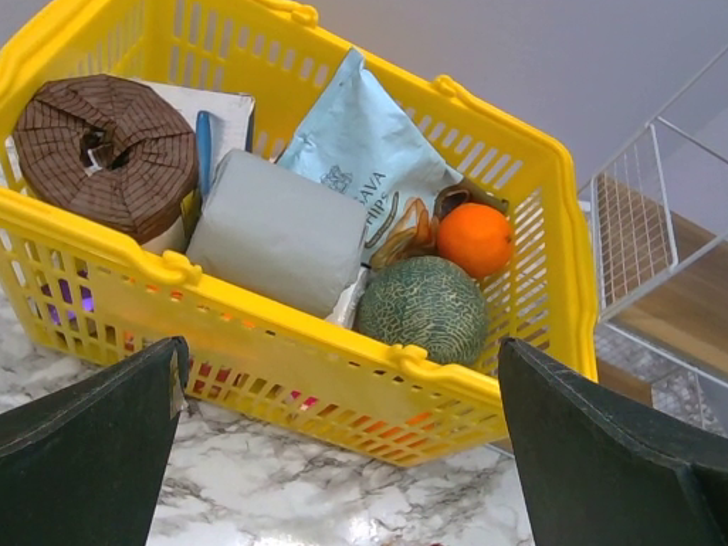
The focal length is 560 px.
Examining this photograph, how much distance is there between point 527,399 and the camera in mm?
124

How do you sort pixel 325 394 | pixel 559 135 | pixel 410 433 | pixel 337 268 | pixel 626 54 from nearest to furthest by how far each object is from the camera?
pixel 337 268 → pixel 325 394 → pixel 410 433 → pixel 626 54 → pixel 559 135

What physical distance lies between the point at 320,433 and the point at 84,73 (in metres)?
0.36

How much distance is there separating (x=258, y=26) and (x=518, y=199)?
313mm

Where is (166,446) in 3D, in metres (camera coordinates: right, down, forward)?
(-0.049, 0.043, 0.136)

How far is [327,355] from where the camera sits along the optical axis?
14.91 inches

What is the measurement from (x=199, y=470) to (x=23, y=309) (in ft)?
0.65

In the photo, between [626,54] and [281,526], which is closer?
[281,526]

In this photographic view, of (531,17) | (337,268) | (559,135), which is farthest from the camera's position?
(559,135)

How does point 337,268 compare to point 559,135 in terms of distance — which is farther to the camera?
point 559,135

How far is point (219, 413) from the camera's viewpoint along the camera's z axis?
1.715 ft

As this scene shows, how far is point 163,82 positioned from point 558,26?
0.44m

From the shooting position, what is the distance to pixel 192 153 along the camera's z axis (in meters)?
0.38

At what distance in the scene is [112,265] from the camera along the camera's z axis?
0.31 m

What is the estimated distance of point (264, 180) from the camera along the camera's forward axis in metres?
0.40

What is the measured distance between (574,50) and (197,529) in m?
0.65

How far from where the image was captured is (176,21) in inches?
20.48

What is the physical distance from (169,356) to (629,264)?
411 mm

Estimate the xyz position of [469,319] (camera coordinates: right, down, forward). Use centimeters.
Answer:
(9.2, 4.1, 48.5)

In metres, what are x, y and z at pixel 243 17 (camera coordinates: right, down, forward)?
(-0.111, -0.234, 0.509)

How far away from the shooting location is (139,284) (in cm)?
35.0

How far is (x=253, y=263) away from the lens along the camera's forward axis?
1.261 ft

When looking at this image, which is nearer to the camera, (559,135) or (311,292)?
(311,292)
